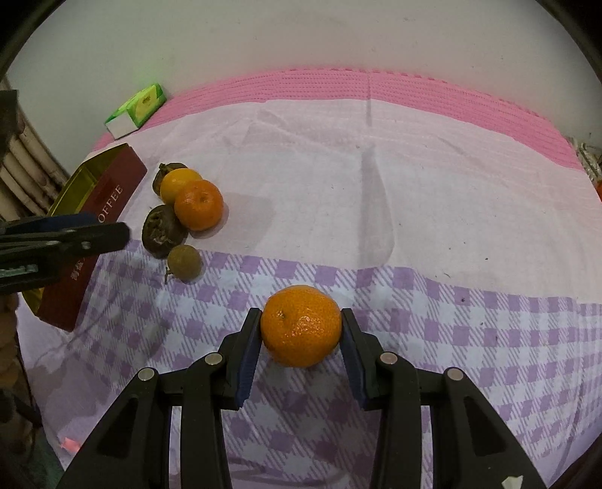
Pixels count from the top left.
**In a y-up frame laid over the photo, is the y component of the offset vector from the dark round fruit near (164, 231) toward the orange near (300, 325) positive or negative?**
negative

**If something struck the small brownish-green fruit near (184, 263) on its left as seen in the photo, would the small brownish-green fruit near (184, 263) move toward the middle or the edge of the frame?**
the middle

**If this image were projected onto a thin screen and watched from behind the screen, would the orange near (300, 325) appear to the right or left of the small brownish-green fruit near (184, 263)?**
left

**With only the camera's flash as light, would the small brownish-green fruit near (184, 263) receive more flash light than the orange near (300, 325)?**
no

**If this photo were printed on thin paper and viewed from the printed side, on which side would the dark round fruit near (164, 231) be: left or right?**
left

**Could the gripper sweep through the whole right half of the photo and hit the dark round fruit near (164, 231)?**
no

